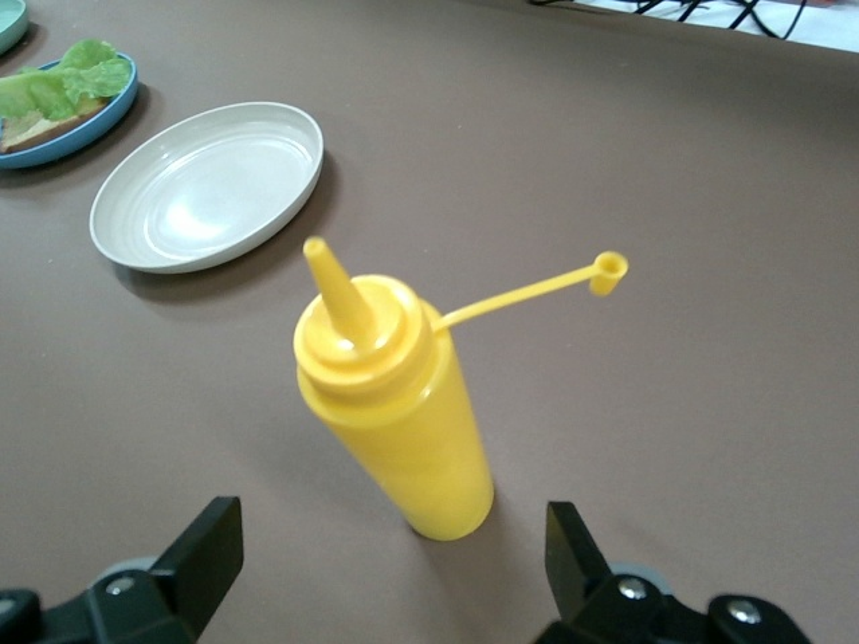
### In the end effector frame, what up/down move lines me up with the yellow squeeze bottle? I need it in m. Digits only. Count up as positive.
0.049

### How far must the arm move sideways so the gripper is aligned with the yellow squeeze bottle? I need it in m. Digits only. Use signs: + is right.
-0.003

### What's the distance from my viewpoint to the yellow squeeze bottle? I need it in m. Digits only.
0.135

